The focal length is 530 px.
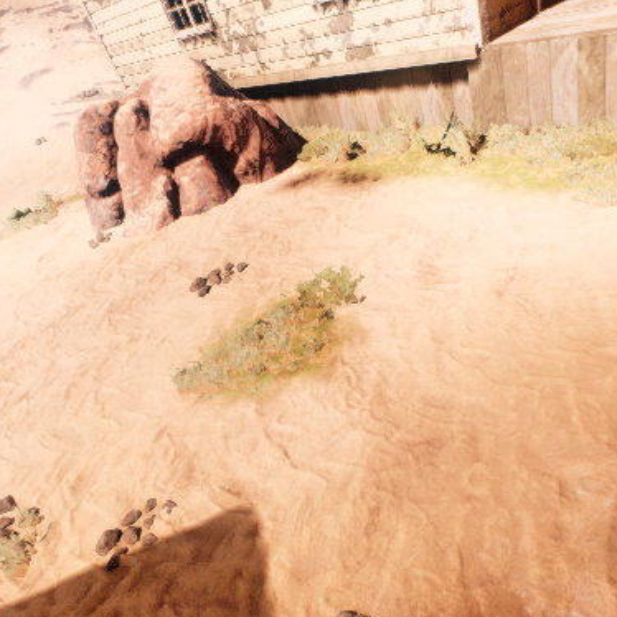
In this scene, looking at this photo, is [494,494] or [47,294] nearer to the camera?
[494,494]

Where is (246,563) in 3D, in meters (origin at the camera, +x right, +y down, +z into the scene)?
(-0.33, 1.39, 2.75)

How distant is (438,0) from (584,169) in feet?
9.80

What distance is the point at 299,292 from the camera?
202 inches

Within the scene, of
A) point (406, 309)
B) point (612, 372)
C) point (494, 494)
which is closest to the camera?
point (494, 494)

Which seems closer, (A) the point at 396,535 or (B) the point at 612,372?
(A) the point at 396,535

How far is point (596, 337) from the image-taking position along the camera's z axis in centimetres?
332

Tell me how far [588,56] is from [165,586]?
6.37 meters

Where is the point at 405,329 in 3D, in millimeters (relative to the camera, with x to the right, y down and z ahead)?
(767, 177, 4096)

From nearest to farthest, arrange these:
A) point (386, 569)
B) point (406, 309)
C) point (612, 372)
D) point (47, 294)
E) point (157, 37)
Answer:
point (386, 569), point (612, 372), point (406, 309), point (47, 294), point (157, 37)

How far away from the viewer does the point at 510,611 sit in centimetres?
209

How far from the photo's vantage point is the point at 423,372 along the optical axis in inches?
141

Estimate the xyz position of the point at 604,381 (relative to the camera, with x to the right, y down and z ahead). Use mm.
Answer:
(1770, 440, 2973)

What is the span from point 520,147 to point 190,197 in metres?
4.62

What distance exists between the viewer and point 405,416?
328cm

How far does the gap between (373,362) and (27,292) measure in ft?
18.7

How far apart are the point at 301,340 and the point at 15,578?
99.0 inches

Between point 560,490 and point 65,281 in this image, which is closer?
point 560,490

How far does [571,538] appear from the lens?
2.27 m

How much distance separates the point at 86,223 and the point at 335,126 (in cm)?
455

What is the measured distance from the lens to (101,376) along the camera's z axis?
5030 millimetres

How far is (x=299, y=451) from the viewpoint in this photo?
132 inches

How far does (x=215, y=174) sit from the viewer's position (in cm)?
825
